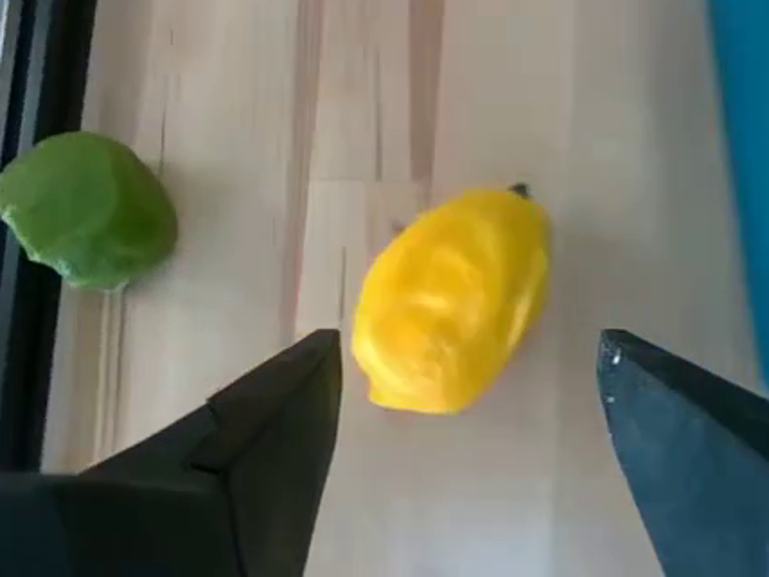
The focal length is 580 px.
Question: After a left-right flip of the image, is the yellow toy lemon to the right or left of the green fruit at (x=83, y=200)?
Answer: left

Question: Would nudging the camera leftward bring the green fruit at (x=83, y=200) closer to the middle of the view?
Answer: yes

